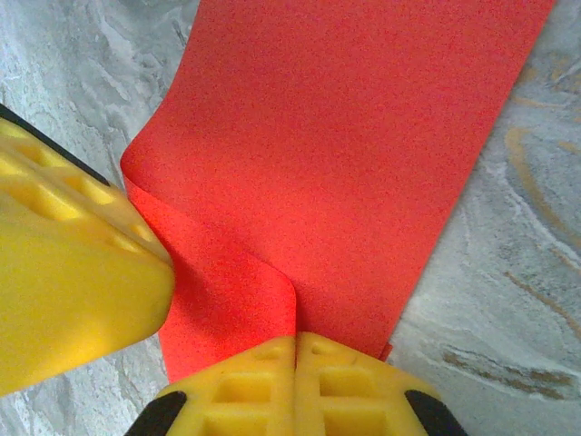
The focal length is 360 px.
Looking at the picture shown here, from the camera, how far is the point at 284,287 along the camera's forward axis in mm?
94

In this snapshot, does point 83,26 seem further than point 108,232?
Yes

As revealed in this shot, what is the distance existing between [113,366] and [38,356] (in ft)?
0.30

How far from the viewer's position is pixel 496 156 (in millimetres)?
74

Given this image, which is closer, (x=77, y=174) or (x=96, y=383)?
(x=77, y=174)

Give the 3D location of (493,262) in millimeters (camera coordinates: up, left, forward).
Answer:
(-9, -42, 74)

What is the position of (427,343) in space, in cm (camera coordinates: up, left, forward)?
(-2.9, -3.1, 8.1)

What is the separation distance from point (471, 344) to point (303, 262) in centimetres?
4.3

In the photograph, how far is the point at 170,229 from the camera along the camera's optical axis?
0.11 meters

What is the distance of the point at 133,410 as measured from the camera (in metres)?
0.13

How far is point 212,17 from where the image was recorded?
0.11 m

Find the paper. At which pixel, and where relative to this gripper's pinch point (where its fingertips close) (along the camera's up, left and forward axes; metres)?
(273,272), offset (0.021, 0.006, 0.003)

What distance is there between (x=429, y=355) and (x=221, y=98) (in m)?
0.09

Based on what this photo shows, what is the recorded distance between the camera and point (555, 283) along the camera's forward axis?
6.9 centimetres

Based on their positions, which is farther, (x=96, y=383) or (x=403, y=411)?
(x=96, y=383)

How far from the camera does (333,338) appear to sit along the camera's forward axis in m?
0.09

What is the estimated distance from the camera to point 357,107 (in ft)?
0.29

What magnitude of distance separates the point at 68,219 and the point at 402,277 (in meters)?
0.07
